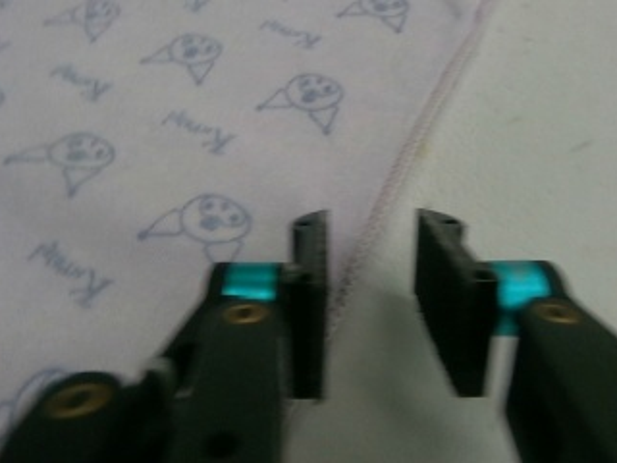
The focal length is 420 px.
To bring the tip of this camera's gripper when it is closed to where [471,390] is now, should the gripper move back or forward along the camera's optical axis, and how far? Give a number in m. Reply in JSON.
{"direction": "back", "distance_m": 0.039}

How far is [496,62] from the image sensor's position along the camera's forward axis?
0.158m

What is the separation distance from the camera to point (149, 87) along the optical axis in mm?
150

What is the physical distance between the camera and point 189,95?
148mm

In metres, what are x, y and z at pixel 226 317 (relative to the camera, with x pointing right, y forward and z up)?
(-0.013, 0.067, -0.014)

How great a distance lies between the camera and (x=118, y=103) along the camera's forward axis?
146mm

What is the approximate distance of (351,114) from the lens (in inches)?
5.75

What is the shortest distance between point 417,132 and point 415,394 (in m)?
0.085

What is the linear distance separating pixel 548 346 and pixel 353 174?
0.081 meters

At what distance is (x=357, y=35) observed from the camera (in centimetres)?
16.9

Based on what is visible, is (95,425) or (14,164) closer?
(95,425)

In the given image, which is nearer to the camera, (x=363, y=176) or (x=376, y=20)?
(x=363, y=176)

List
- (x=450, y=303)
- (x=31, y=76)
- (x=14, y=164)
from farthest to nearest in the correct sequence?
(x=31, y=76)
(x=14, y=164)
(x=450, y=303)

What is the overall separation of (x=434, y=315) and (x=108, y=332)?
71 mm

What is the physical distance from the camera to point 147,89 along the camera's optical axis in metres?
0.150

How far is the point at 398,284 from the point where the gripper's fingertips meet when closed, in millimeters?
12

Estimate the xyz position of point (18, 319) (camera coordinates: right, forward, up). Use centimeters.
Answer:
(-6.6, 9.8, -2.0)

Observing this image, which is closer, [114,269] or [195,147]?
[114,269]

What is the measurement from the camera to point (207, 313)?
7.1 centimetres

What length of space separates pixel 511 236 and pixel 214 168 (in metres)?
0.089

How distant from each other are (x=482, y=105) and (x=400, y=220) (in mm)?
59

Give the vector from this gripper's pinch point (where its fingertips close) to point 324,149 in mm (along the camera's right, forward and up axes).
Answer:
(-9, 24, 35)

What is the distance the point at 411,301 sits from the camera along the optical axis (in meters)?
0.109

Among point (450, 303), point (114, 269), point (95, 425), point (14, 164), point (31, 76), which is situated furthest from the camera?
point (31, 76)

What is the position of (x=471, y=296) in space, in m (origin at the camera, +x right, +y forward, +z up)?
(0.028, 0.070, -0.011)

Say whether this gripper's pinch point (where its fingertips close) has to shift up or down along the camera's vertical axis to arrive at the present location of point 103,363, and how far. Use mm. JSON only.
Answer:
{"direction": "down", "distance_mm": 20}

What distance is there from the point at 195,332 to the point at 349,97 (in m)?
0.110
